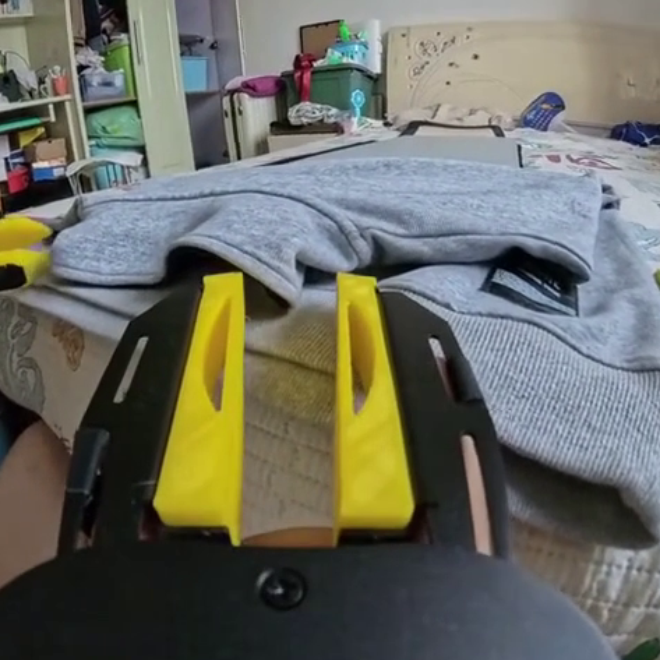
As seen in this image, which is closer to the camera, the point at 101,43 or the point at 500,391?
the point at 500,391

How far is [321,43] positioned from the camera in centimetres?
272.4

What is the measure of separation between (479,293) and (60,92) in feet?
10.865

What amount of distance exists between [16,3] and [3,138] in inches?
48.62

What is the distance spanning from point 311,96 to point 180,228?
2.855m

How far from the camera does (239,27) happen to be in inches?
114.28

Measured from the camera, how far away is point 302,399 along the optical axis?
203 mm

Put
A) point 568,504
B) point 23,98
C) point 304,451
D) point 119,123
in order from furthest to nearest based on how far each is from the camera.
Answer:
1. point 119,123
2. point 23,98
3. point 304,451
4. point 568,504

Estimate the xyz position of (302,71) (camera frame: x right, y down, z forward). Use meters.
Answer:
(-0.173, -1.935, 2.549)

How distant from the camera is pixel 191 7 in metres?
2.871

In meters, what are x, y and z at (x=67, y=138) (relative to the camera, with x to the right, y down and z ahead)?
(-2.023, -1.450, 2.358)

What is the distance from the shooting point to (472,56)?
90.93 inches

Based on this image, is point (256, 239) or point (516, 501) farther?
point (256, 239)

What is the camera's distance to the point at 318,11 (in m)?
2.621

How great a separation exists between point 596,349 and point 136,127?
357.7 centimetres

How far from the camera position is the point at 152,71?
2.666 metres

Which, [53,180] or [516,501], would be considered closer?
[516,501]

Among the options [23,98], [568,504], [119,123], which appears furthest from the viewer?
[119,123]

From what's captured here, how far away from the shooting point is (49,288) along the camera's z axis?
0.301m

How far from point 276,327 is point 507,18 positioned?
3.155 metres

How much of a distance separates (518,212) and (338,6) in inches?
132.03

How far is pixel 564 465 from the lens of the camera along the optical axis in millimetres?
153

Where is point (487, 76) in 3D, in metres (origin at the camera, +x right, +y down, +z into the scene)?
(1.178, -1.751, 2.315)
